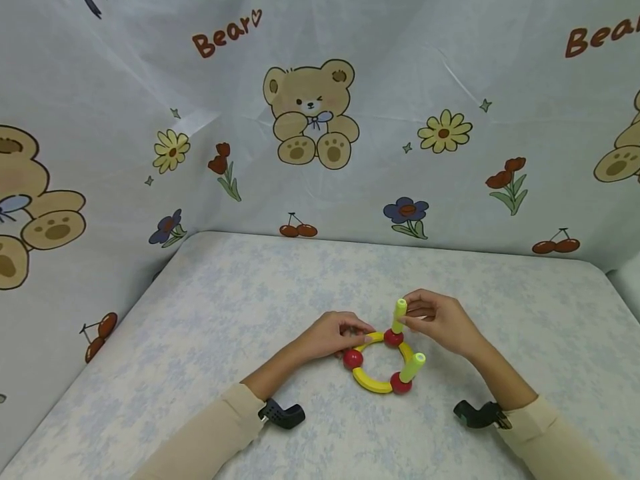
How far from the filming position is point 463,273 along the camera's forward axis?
0.684 meters

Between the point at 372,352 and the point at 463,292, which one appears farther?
the point at 463,292

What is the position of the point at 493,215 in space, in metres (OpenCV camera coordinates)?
(0.385, -0.060, 0.668)

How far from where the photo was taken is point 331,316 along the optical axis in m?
0.547

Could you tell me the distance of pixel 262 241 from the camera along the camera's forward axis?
0.809m

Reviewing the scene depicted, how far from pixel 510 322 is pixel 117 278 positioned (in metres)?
0.752

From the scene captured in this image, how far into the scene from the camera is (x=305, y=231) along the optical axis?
2.590 ft

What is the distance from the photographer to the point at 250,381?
47.2cm

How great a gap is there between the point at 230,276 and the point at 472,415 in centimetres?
54.1

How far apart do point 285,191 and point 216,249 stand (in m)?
0.241

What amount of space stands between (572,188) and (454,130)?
0.297 meters

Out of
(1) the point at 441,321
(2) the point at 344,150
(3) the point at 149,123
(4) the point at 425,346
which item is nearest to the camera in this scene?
(1) the point at 441,321

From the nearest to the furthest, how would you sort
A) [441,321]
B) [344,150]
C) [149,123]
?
[441,321], [149,123], [344,150]

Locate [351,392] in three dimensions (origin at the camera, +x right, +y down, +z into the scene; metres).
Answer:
(0.051, 0.274, 0.503)

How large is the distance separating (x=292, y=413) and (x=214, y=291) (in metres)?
0.334

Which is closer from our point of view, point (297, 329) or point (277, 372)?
point (277, 372)

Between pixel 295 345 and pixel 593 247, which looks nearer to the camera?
pixel 295 345

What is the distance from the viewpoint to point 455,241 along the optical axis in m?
0.743

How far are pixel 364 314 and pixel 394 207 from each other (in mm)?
267

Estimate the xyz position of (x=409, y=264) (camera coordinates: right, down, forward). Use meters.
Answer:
(0.209, 0.062, 0.717)

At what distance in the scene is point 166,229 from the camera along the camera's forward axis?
2.288 ft

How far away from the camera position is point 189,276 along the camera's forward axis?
724 millimetres

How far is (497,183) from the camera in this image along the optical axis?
2.001ft
